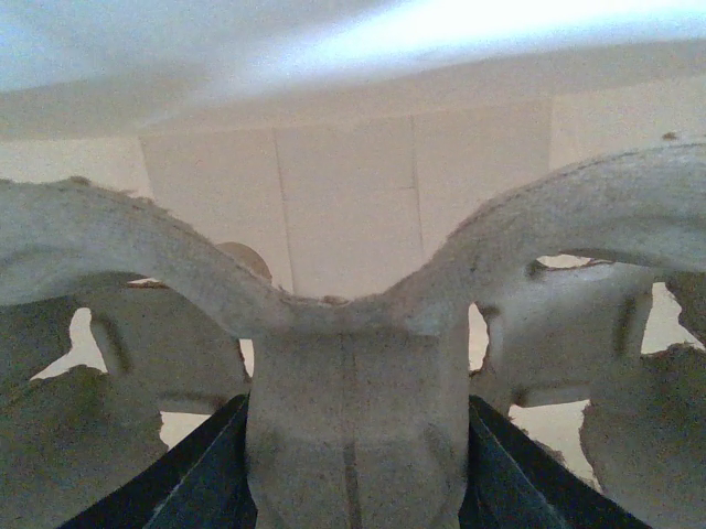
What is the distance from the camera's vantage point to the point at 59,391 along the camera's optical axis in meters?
0.109

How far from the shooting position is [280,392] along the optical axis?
3.07 inches

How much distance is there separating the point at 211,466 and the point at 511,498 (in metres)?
0.044

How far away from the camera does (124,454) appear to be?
112mm

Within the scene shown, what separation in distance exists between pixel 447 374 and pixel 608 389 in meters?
0.063

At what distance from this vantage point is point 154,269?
71 mm

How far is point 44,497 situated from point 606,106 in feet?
0.891

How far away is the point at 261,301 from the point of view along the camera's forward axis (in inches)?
2.90

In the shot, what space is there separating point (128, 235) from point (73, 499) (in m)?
0.075

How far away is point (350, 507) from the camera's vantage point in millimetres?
76

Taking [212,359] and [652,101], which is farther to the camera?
[652,101]

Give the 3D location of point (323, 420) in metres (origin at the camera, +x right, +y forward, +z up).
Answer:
(-0.005, 0.077, -0.027)

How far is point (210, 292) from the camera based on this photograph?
0.233ft

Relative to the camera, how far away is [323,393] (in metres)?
0.078

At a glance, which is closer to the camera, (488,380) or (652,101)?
(488,380)

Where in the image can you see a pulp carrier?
[353, 320]

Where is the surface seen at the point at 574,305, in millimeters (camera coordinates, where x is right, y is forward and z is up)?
(54, 106, -9)

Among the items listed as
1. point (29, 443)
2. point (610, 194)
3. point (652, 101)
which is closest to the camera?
point (610, 194)
